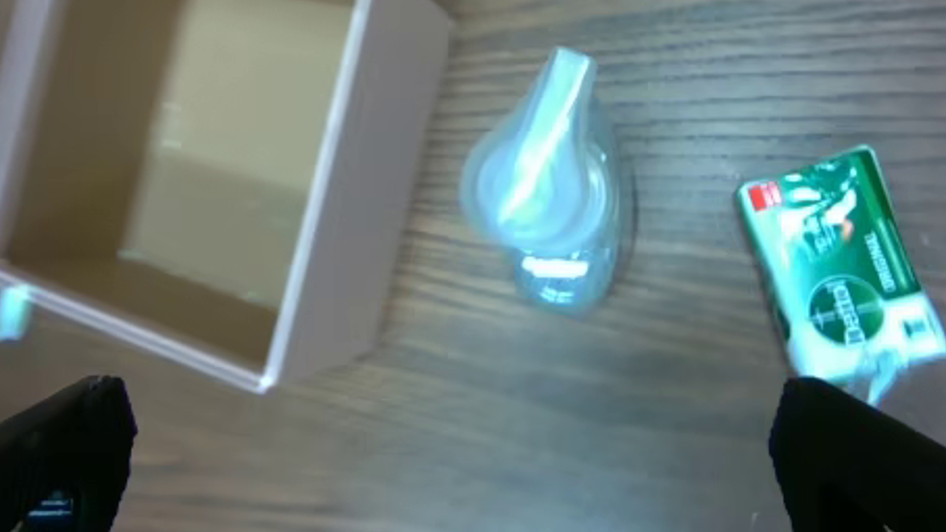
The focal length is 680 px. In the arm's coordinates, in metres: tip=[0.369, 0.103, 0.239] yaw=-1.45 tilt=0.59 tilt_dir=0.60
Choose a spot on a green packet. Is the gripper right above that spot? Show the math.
Green packet: at (857, 320)
Spot straight below the gripper: (593, 285)
Error right in the image ~ 0.107 m
Error up in the image ~ -0.008 m
Image right, in the arm's axes = (cos(yaw), sin(yaw)) = (cos(-1.45), sin(-1.45)) = (0.121, -0.993)
Image up, in the arm's axes = (-sin(yaw), cos(yaw)) = (0.993, 0.121)
Move = error right * image right + error up * image up = 0.107 * (0.121, -0.993) + (-0.008) * (0.993, 0.121) = (0.005, -0.107) m
New position = tip + move = (0.369, 0.103) + (0.005, -0.107) = (0.374, -0.004) m
Distance to move = sqrt(0.005**2 + (-0.107)**2) = 0.107 m
Lined up (within 0.02 m)? 0.107 >= 0.02, so no
